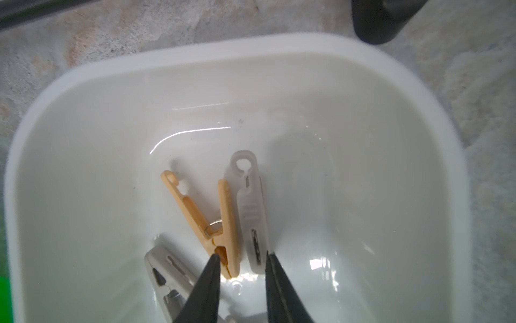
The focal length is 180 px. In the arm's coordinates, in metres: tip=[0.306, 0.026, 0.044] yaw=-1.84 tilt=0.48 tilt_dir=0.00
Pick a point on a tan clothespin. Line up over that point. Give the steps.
Tan clothespin: pixel (229, 237)
Spot straight below the gripper: (251, 252)
Error right in the image ≈ -0.014 m
Error up in the image ≈ 0.007 m
Image right, in the arm's axes = (cos(yaw), sin(yaw)) = (cos(-1.84), sin(-1.84)) = (-0.266, -0.964)
Image up, in the arm's axes = (-sin(yaw), cos(yaw)) = (0.964, -0.266)
Move = error right * image right + error up * image up = -0.014 * (-0.266, -0.964) + 0.007 * (0.964, -0.266) = (0.010, 0.012) m
Target = tip + move = (0.306, 0.026) + (0.010, 0.012) = (0.316, 0.038) m
Distance to move = sqrt(0.010^2 + 0.012^2) = 0.016 m
Lined up before the move (within 0.02 m)? 0.016 < 0.02, so yes
